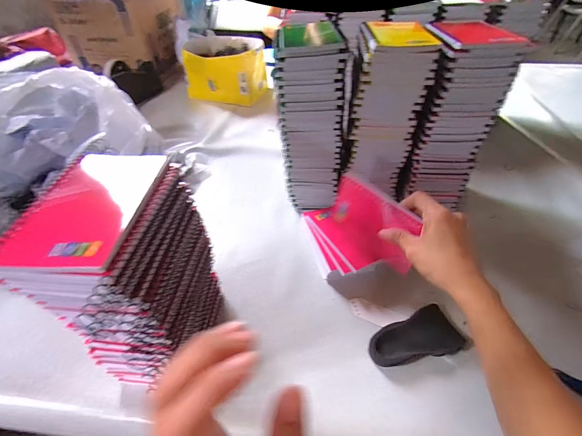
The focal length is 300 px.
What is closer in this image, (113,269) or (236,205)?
(113,269)

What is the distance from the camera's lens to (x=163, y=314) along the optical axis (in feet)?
0.865

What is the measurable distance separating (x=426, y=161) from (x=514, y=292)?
240 millimetres

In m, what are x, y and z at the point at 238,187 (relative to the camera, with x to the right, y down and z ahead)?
(-0.108, -0.063, 0.612)

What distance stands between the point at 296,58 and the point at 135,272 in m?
0.326

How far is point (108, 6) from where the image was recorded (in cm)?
85.5

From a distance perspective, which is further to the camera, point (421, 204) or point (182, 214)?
point (421, 204)

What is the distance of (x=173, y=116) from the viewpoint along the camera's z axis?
831mm

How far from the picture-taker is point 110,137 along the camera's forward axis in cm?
44.9

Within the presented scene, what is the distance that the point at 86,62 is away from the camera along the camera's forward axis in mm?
970

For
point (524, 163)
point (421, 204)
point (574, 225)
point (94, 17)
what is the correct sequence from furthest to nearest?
point (94, 17), point (524, 163), point (574, 225), point (421, 204)

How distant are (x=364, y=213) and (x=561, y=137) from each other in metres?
0.625

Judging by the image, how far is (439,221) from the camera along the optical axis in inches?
12.13

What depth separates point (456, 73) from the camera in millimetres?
391

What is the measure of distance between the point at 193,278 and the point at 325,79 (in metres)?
0.304

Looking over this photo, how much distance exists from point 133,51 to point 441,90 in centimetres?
91.3

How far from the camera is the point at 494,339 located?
263mm

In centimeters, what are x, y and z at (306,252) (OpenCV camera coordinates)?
(2.6, 5.7, 49.4)

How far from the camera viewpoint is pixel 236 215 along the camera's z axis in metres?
0.554

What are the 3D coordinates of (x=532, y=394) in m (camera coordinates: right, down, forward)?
(0.196, 0.143, 0.241)

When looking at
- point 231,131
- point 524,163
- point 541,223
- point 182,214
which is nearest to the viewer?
point 182,214

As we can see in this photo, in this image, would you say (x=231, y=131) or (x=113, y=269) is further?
(x=231, y=131)

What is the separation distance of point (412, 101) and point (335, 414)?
40.6 cm
